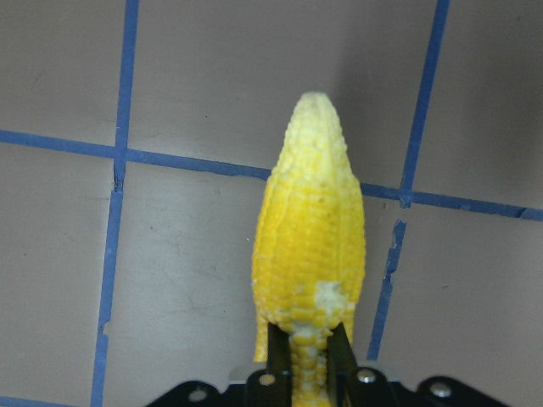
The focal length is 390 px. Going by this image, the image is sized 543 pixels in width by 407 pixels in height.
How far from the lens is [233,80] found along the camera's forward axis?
12.45 inches

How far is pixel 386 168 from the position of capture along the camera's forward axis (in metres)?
0.330

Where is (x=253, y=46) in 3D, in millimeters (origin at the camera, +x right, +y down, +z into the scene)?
(-16, -126, 312)

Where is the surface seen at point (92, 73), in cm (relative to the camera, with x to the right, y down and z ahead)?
(-14.4, -10.5, 31.3)

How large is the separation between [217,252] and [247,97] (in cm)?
13.2

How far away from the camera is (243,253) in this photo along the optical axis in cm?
33.9

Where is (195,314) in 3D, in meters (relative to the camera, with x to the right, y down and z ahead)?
(-0.069, 0.096, 0.347)

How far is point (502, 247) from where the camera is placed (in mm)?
343

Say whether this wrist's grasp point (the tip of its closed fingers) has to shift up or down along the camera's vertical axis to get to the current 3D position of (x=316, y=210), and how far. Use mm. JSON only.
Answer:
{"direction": "up", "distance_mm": 55}

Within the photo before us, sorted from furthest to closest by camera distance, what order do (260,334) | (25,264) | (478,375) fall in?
(478,375)
(25,264)
(260,334)

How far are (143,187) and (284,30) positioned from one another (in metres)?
0.171

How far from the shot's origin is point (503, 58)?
318 millimetres

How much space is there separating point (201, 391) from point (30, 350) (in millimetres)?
323

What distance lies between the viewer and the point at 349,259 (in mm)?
151

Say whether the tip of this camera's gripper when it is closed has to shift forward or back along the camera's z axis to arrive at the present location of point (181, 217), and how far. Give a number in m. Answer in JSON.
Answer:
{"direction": "forward", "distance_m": 0.173}

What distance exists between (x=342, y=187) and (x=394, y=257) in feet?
0.708

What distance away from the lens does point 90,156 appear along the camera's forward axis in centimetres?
32.3

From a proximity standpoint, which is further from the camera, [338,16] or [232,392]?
[338,16]

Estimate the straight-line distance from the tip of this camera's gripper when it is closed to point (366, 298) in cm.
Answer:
20.1

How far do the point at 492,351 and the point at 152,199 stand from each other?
0.333 meters

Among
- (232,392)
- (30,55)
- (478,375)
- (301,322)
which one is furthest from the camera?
(478,375)

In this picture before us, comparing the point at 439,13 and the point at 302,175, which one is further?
the point at 439,13

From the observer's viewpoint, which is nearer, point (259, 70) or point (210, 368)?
point (259, 70)

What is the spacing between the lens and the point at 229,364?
355 mm

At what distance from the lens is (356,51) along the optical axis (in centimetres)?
31.5

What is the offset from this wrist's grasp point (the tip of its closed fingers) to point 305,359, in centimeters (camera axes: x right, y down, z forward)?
(-0.1, -0.1, -1.7)

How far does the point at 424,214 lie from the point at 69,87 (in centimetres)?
31.0
